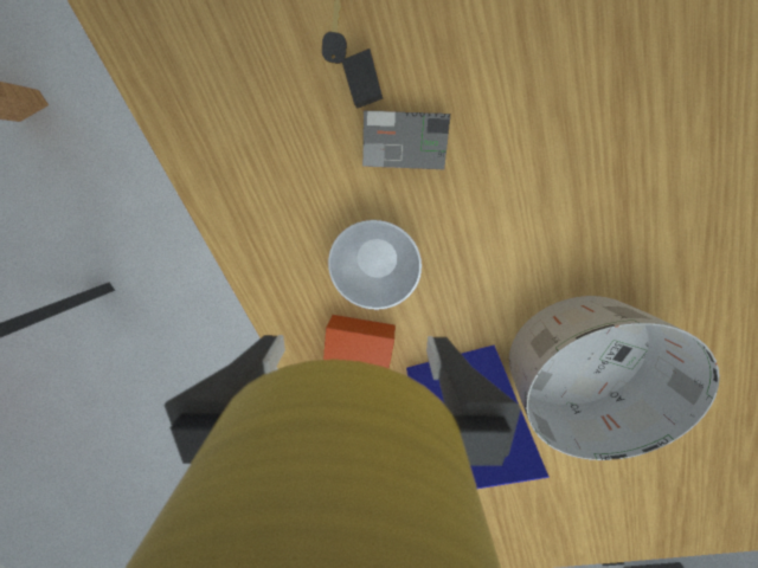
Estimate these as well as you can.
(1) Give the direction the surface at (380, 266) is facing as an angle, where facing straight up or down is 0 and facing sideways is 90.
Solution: 0°.
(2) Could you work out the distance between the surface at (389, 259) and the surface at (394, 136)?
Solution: 15.0cm.
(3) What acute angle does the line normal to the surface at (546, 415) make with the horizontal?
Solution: 6°.
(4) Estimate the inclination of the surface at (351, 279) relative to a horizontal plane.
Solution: 48°.
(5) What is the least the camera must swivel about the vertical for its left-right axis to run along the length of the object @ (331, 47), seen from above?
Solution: 81°.
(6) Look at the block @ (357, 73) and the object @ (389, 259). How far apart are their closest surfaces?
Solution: 12.3cm.
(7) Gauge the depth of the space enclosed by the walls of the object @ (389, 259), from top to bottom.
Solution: 3.7cm.
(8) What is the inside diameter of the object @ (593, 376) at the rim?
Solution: 20.3cm.
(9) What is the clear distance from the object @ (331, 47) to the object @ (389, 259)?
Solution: 17.2cm.
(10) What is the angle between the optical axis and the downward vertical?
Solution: 22°.
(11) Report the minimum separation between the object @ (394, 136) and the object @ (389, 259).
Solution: 6.1cm.
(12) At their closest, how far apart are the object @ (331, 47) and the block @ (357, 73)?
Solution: 0.5cm.
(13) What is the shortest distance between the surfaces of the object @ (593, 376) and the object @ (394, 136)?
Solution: 23.6cm.
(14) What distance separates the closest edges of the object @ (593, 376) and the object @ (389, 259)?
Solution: 16.9cm.
